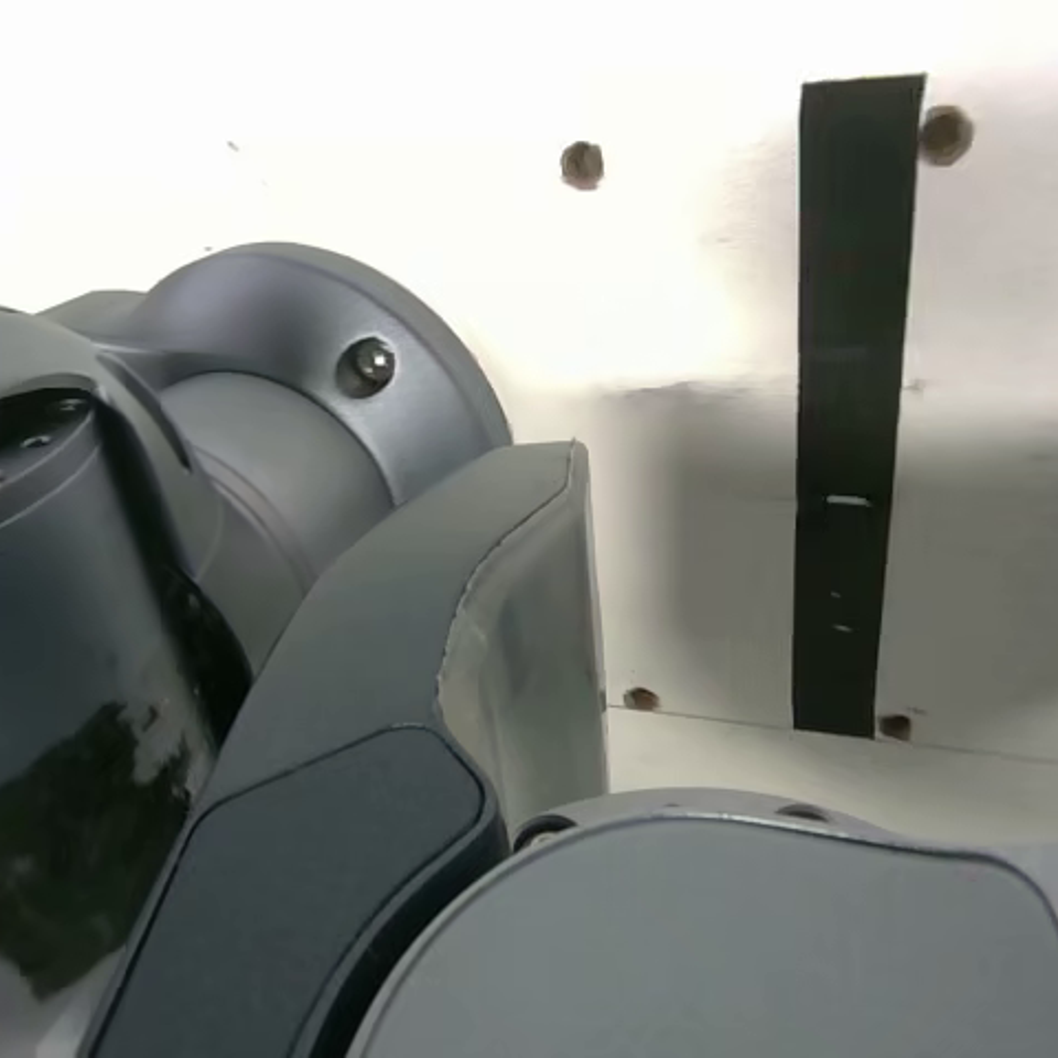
Prompt: Check whether the strip at column 851, row 397 measures more than 0.039 meters from side to side.
Response: no

